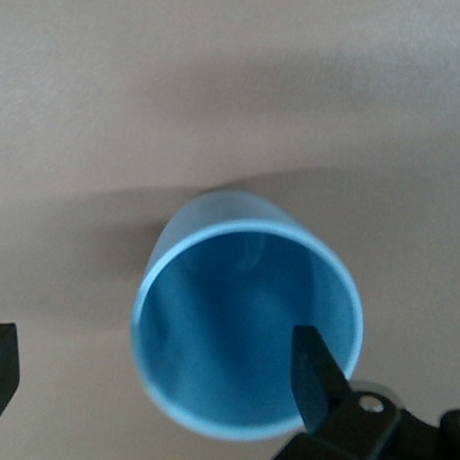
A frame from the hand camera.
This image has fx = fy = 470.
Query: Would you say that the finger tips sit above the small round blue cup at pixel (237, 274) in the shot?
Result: no
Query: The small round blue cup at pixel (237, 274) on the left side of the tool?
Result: no
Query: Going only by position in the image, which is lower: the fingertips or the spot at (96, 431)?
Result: the spot at (96, 431)
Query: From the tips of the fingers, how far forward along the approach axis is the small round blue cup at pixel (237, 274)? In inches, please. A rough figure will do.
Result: 4 inches
